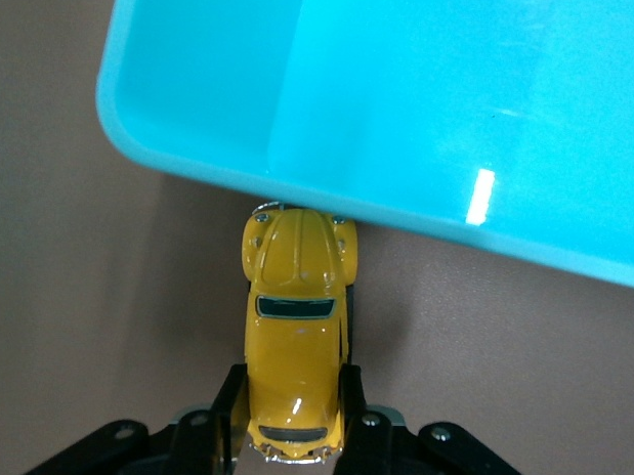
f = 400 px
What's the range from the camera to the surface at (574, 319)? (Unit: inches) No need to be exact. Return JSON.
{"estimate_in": 7}
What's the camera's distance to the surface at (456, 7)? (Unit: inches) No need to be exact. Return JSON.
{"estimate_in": 6}
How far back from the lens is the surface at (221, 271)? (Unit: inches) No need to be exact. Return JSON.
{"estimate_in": 7}
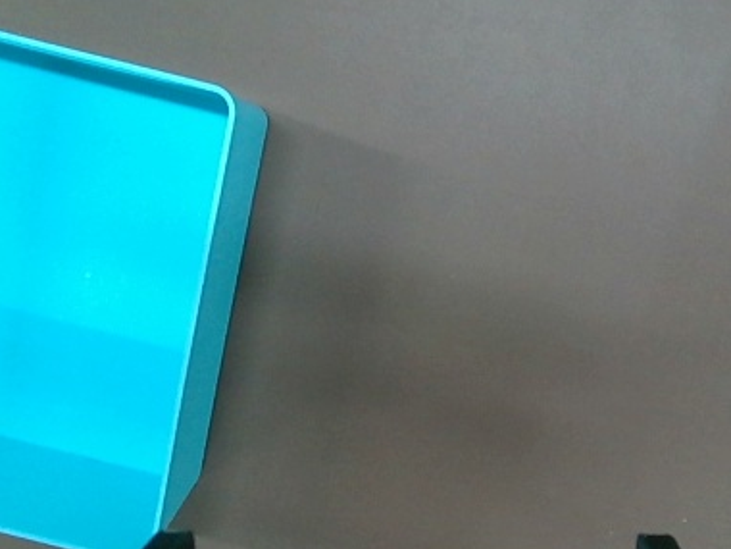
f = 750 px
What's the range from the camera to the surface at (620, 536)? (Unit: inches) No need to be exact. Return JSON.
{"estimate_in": 22}
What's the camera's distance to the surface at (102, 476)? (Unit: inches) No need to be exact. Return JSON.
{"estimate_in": 24}
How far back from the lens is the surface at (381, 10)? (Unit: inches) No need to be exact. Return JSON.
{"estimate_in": 21}
